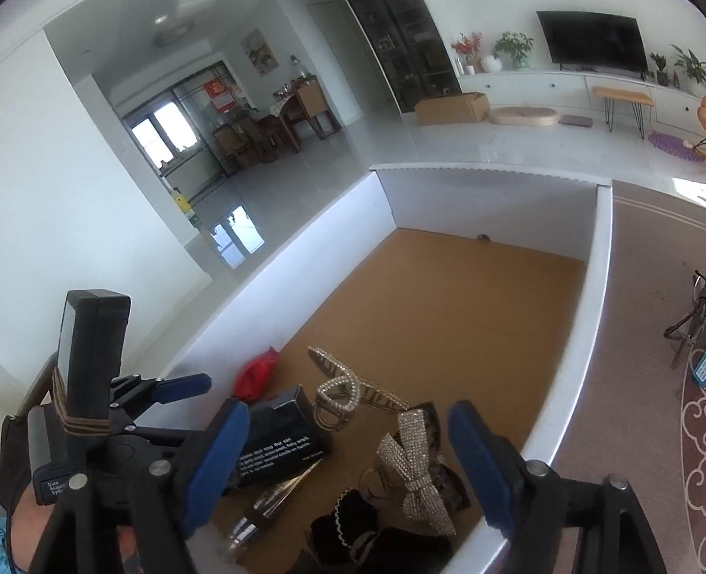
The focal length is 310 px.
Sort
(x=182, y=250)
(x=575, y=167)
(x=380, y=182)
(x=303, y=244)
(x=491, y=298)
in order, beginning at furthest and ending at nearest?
(x=182, y=250)
(x=575, y=167)
(x=380, y=182)
(x=303, y=244)
(x=491, y=298)

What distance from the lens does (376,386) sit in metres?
0.269

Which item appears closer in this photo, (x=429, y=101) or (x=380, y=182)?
(x=380, y=182)

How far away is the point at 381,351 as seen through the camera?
298 mm

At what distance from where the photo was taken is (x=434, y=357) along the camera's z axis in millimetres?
269

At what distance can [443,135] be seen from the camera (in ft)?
7.729

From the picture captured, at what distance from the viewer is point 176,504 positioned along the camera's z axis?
55 mm

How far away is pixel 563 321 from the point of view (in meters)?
0.235

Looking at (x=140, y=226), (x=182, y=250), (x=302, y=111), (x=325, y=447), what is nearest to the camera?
(x=325, y=447)

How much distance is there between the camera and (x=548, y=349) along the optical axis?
0.737 feet

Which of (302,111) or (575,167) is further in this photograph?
(302,111)

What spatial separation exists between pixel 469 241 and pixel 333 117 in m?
4.292

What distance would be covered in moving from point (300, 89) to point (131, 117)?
2.898 metres

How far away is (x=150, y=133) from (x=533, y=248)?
574.1 cm

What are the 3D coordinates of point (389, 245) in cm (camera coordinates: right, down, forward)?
(5.0, -5.7, 42.2)

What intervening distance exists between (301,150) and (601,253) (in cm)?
434.7

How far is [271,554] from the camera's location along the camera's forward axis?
0.175 meters

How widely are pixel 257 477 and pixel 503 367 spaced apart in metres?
0.222

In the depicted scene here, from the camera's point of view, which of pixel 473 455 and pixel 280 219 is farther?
pixel 280 219

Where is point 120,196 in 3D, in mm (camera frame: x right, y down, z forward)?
(-1354, -580, 1415)

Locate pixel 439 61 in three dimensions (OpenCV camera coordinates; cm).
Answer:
(84.5, -224.0, 241.1)

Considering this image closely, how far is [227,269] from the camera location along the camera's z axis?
2105 millimetres

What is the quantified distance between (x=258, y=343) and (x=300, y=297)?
0.073 metres
